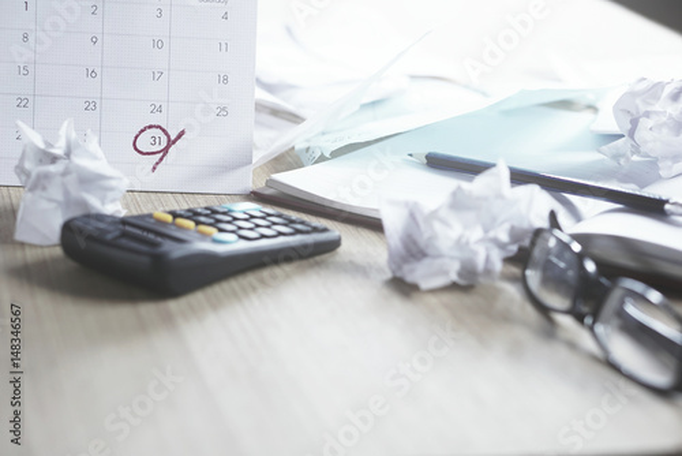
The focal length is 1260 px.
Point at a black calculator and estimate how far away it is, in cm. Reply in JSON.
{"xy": [193, 243], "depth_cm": 59.2}
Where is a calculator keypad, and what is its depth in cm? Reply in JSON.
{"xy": [238, 223], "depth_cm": 63.3}
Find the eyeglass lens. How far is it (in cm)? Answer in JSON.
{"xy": [553, 272], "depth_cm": 60.1}
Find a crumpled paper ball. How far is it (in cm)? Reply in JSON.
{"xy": [463, 230], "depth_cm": 62.2}
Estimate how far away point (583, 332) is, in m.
0.578
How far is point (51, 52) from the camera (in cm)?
71.3
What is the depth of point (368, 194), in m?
0.716
